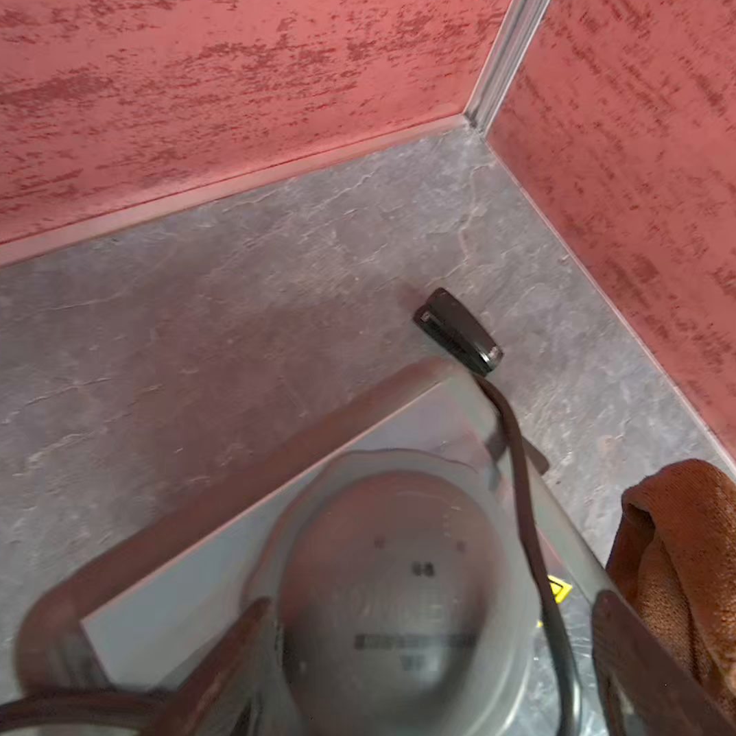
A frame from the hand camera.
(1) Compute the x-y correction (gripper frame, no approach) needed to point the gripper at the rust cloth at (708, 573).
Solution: To center the rust cloth at (708, 573) on the tool axis, the gripper moves 10.0 cm to the right and 5.5 cm down.
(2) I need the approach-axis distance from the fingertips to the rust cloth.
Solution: In the gripper's forward direction, the gap from the tips to the rust cloth measures 5.5 cm.
